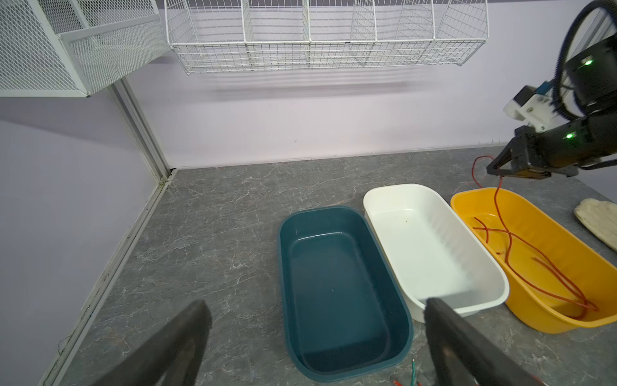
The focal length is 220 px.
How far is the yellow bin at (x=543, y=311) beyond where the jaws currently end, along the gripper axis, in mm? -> 130 millimeters forward.
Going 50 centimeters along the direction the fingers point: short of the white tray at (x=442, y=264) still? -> No
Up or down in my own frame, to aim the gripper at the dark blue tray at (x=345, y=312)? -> The gripper should go down.
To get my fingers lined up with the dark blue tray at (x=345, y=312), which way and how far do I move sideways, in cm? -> Best guess: 5.6 centimeters right.
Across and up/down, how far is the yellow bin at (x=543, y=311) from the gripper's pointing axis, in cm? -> Move the gripper 31.8 centimeters right and 18.4 centimeters down.
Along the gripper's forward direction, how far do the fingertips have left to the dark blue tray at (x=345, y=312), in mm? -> 163 millimeters in the pointing direction.
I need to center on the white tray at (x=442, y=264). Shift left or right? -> From what I can see, right.
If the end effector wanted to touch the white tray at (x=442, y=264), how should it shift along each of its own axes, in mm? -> In the gripper's frame, the offset from the fingertips to the white tray at (x=442, y=264) is 246 millimeters right, 210 millimeters down and 239 millimeters forward.
